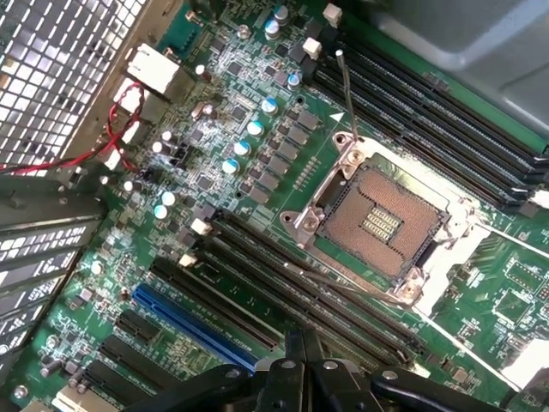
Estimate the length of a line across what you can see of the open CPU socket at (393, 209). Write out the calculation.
Physical span: about 8.0 cm
Edges: (347, 279), (423, 165)
Span in pixels = sqrt((423 - 347)^2 + (279 - 165)^2) = 137 px
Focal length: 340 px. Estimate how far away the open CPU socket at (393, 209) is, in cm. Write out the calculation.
Distance from the camera = focal length * physical span / span in pixels = 340 * 8.0 / 137 = 19.9 cm
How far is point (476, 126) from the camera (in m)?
0.190
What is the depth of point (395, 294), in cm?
20.1
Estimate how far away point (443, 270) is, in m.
0.189
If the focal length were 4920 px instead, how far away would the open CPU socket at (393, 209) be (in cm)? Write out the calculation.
Distance from the camera = focal length * physical span / span in pixels = 4920 * 8.0 / 137 = 287.3 cm
